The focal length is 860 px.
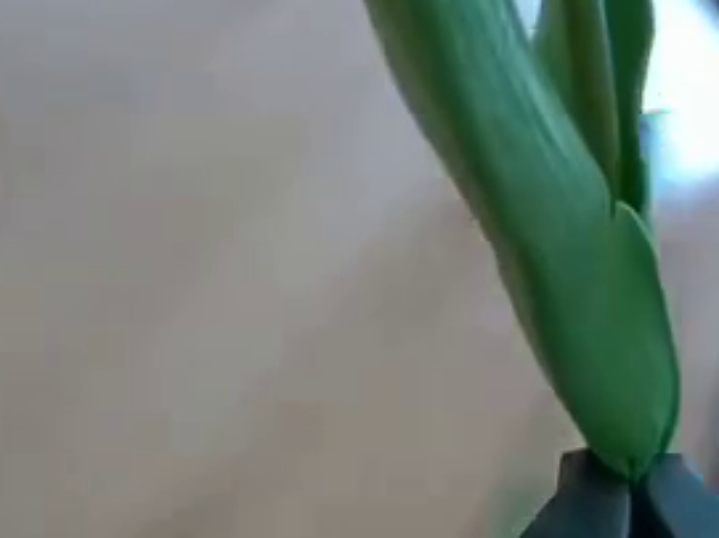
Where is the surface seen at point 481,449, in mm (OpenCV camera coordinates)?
(53, 78, 365)

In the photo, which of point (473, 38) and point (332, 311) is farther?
point (332, 311)

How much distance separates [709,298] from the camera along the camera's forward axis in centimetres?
51.4

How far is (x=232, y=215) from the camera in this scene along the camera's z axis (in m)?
0.335

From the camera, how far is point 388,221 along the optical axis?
0.379 m

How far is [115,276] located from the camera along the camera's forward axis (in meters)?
0.302

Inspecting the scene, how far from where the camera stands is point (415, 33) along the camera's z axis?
0.314ft

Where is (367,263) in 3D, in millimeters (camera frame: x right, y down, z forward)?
(5, -2, 364)

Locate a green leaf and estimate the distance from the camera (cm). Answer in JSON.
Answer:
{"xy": [611, 390], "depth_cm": 9.7}

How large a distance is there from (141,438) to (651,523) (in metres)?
0.230

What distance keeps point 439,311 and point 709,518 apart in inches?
11.76

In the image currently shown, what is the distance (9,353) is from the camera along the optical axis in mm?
276

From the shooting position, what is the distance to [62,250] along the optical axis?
29.5 centimetres

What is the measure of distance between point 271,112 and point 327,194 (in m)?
0.039

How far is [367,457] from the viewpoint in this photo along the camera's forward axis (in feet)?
1.089

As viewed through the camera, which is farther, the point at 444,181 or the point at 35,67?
the point at 444,181

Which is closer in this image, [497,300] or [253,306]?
[253,306]

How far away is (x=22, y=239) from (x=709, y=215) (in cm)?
42.1
